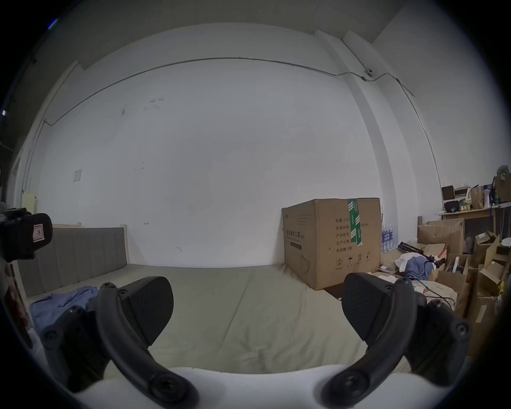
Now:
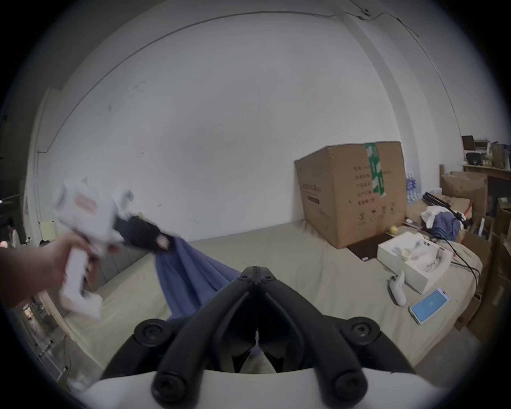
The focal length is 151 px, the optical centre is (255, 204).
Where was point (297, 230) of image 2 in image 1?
[277, 273]
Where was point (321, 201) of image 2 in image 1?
[303, 247]
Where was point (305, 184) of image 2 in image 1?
[289, 231]
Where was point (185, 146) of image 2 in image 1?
[185, 175]
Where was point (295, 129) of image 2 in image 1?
[287, 179]
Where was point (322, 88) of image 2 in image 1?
[317, 145]
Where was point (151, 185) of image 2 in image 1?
[143, 202]
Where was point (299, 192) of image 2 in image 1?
[282, 238]
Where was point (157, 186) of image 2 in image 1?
[148, 205]
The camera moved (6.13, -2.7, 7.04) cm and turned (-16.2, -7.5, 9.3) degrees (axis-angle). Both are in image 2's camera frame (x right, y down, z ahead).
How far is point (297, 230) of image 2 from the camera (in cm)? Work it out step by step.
Match in image 1: (277, 273)
Lens distortion: small
Corrected for the turn = (277, 273) rotated by (16.2, 7.5, -9.3) degrees = (302, 222)
Disparity in y = 222 − 230 = -8 px, too small to triangulate
Depth by eye ≈ 102.4 cm
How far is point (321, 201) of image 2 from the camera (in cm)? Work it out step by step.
Match in image 1: (303, 247)
Lens distortion: small
Corrected for the turn = (303, 247) rotated by (16.2, 7.5, -9.3) degrees = (327, 194)
Disparity in y = 194 − 201 = -7 px, too small to triangulate
Depth by eye ≈ 79.3 cm
